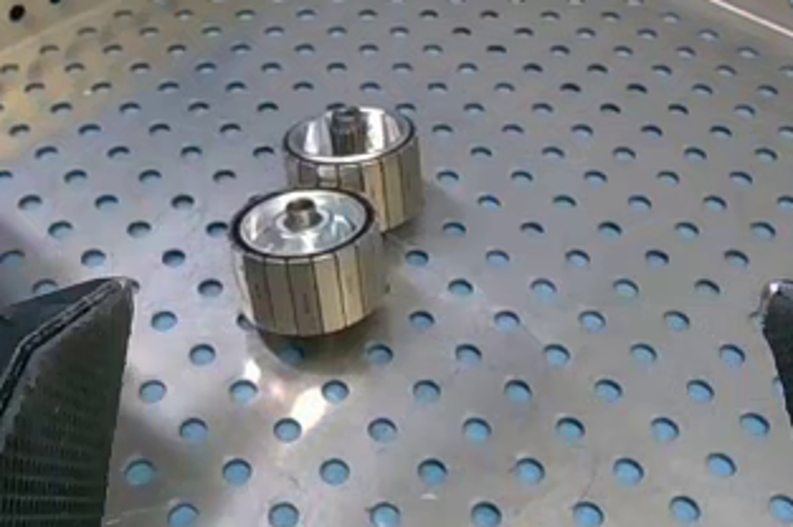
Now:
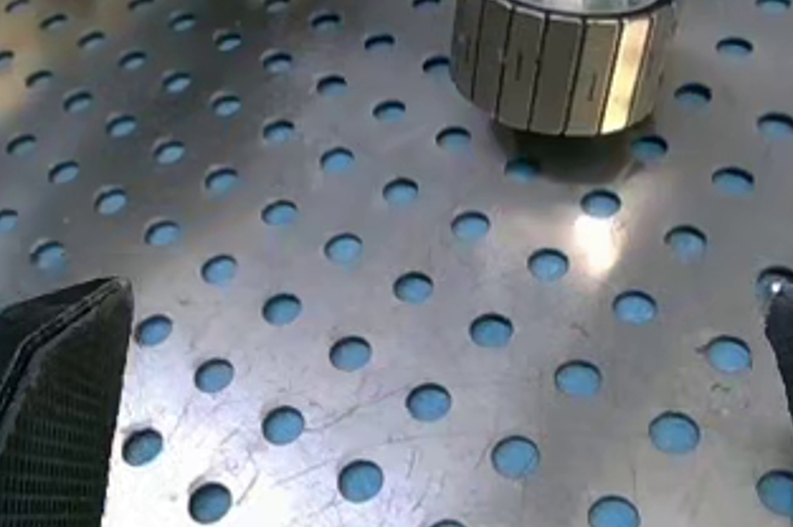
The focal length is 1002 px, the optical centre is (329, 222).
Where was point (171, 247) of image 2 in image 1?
hidden
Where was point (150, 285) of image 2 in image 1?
out of view
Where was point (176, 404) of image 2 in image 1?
out of view
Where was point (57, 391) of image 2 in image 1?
on the gripper
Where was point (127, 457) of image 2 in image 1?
out of view
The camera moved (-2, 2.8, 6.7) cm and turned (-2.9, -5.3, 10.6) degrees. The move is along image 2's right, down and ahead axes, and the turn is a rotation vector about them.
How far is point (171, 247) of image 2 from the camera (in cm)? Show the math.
Match in image 1: hidden, so can't triangulate
Depth by eye ≈ 17.4 cm
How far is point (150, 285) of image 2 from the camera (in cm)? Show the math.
Match in image 1: out of view, so can't triangulate
Depth by eye ≈ 16.8 cm
